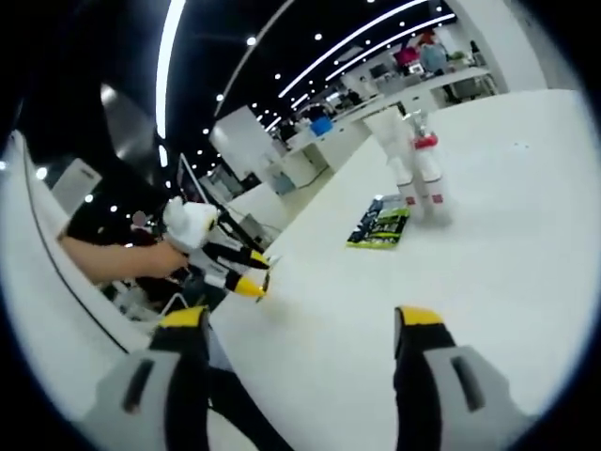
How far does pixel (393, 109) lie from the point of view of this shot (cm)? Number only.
22.5
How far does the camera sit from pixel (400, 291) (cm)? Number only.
21.9
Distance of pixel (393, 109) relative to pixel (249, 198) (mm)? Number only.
1916
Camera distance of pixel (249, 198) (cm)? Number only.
201.2
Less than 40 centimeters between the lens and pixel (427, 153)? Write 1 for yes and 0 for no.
1
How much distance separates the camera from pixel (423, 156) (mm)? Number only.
217
